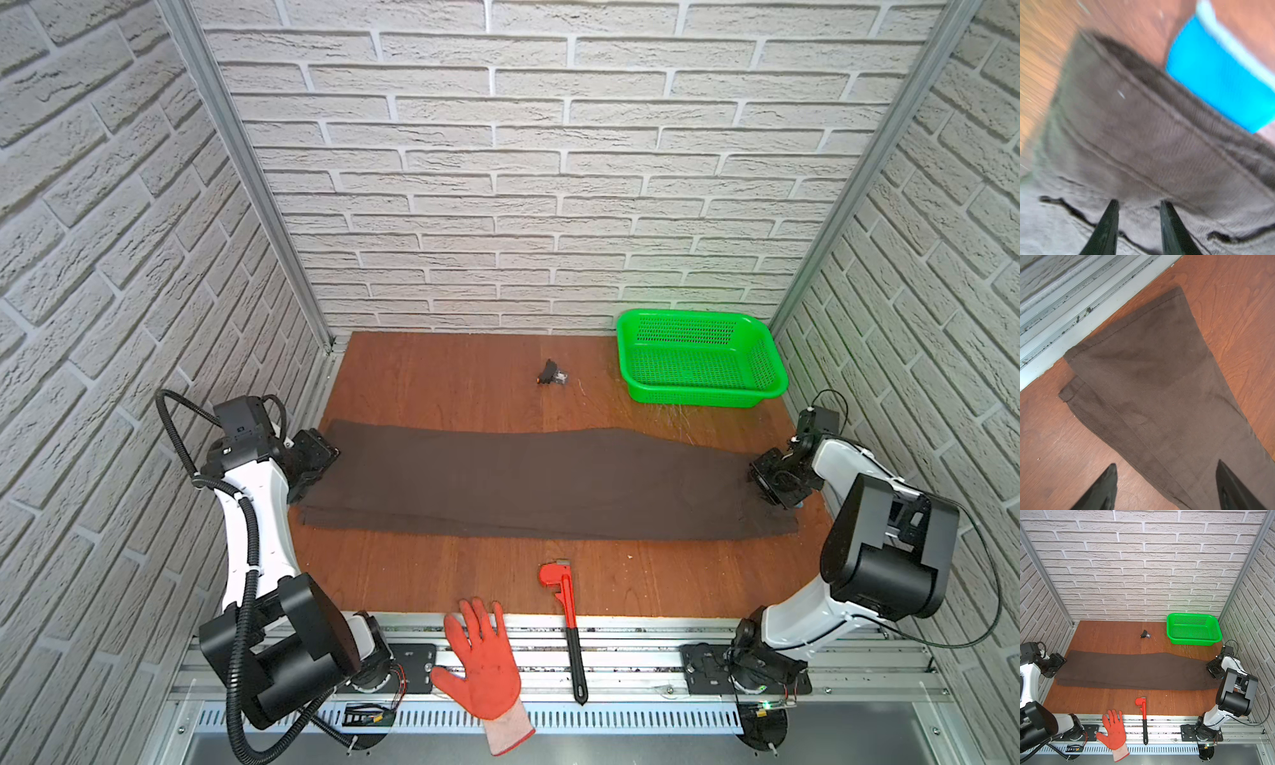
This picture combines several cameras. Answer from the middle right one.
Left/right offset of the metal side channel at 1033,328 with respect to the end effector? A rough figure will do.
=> Maybe 8 in to the left.
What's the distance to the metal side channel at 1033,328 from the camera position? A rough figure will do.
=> Estimated at 8 in.
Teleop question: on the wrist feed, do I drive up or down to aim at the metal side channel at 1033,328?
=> The answer is up.
